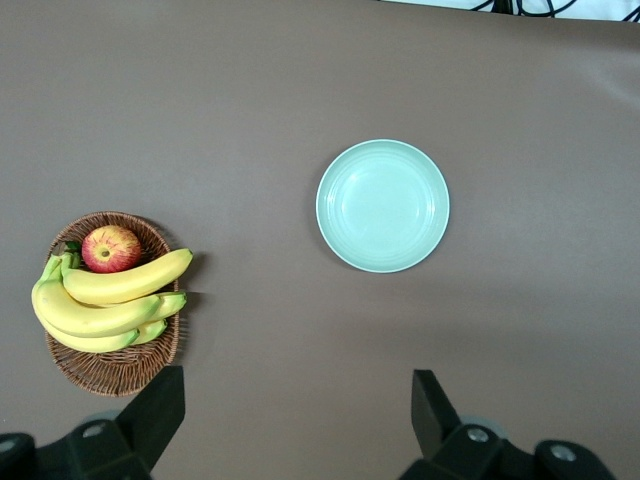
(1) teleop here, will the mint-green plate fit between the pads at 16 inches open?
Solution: Yep.
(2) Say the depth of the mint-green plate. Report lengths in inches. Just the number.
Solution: 23.5
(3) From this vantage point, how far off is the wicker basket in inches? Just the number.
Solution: 23.5
